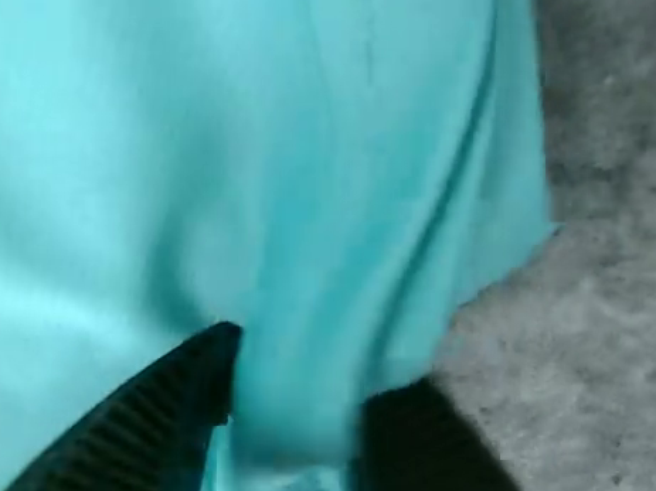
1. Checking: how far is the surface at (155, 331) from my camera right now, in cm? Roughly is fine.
Depth: 12 centimeters.
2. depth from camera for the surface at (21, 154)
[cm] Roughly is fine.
10 centimeters or so.
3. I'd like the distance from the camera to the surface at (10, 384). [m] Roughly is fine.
I'd say 0.13 meters.
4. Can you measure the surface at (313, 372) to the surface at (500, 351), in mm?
38 millimeters or so.
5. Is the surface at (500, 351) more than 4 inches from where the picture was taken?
Yep
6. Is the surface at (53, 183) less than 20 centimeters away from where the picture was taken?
Yep
